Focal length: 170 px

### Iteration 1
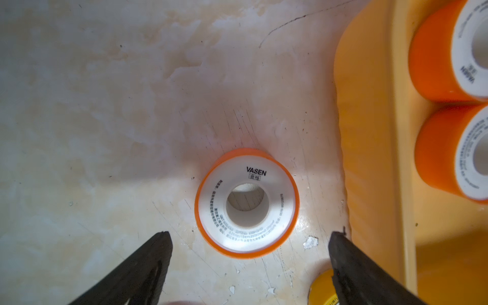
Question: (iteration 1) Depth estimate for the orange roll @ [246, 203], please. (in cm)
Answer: 14.0 centimeters or so.


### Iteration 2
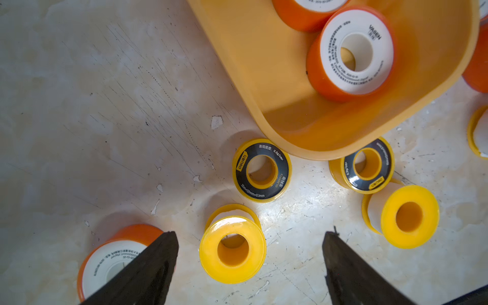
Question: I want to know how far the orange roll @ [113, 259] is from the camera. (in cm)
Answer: Estimated at 13.9 centimeters.

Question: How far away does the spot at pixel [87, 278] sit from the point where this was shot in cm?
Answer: It's 13.8 centimeters away.


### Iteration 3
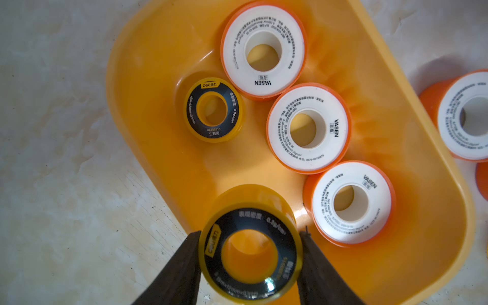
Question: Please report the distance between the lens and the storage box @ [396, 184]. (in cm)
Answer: Close to 14.5 centimeters.

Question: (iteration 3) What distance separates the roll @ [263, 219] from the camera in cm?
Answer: 7.9 centimeters from the camera.

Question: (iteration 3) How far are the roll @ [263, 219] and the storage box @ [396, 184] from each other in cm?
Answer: The distance is about 13.7 centimeters.


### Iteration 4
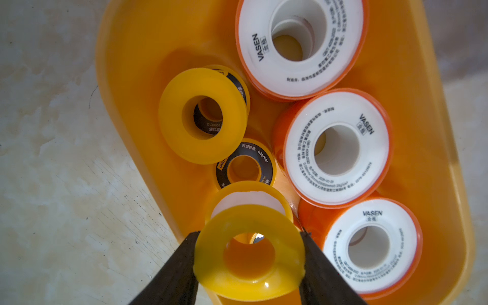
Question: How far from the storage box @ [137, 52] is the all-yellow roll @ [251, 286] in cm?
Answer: Estimated: 13.0 centimeters.


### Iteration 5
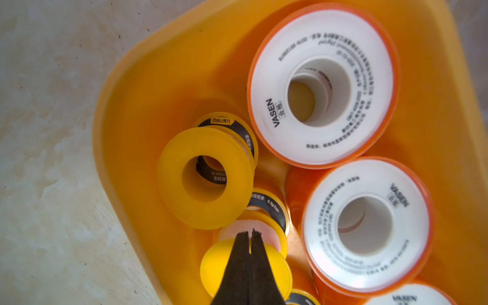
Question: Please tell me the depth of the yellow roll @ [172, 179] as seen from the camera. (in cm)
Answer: About 9.8 centimeters.

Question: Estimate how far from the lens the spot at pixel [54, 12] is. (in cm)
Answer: That's 13.4 centimeters.

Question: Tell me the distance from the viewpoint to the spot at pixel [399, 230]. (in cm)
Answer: 9.0 centimeters.

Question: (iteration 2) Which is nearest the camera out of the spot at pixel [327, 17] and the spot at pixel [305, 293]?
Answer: The spot at pixel [327, 17] is closest.


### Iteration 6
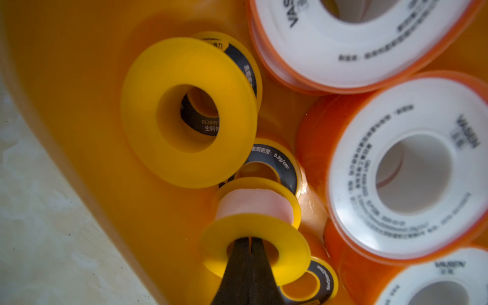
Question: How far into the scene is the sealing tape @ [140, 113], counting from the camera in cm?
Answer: About 6.9 centimeters from the camera.

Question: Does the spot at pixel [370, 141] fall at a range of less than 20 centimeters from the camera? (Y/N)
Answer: Y

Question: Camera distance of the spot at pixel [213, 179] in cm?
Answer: Estimated at 7.5 centimeters.

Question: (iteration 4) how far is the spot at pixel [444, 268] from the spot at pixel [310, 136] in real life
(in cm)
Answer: Roughly 12.7 centimeters.

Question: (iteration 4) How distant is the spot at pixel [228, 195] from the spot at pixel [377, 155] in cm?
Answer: They're about 9.3 centimeters apart.

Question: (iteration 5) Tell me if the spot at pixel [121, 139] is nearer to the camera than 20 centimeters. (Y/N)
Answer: Y

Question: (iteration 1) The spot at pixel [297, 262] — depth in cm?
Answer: That's 15.2 centimeters.

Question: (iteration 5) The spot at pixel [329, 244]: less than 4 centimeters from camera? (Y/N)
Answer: N

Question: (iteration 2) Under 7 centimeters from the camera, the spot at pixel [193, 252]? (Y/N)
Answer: N

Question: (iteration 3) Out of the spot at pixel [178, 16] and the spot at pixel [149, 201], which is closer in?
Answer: The spot at pixel [178, 16] is the nearer one.

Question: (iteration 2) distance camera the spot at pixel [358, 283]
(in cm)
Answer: 6.6 centimeters or so.

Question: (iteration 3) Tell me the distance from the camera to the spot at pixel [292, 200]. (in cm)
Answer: Somewhere near 17.2 centimeters.

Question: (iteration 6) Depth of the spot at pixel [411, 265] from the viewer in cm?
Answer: The depth is 6.9 centimeters.

